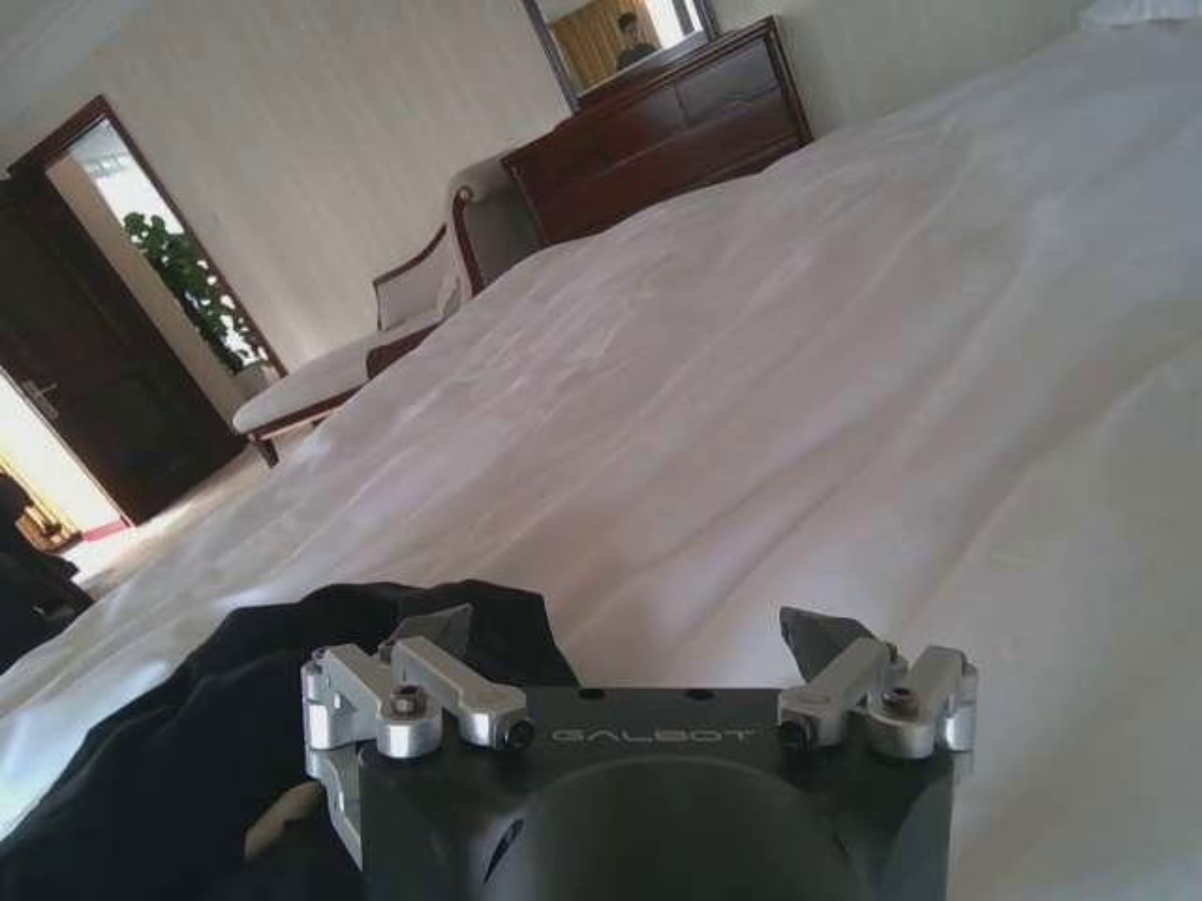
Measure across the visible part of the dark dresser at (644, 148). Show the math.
Physical size ≈ 112.0 cm
Edges: (529, 205), (791, 78)
Apparent size = sqrt((791 - 529)^2 + (205 - 78)^2) = 291 px
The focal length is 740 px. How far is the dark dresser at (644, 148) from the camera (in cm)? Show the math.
Depth = focal length * physical size / apparent size = 740 * 112.0 / 291 = 284.8 cm
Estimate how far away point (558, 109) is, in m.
3.298
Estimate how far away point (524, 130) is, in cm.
338.0
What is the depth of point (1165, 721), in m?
0.202
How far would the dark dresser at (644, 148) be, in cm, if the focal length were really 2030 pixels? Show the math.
Depth = focal length * physical size / apparent size = 2030 * 112.0 / 291 = 781.3 cm
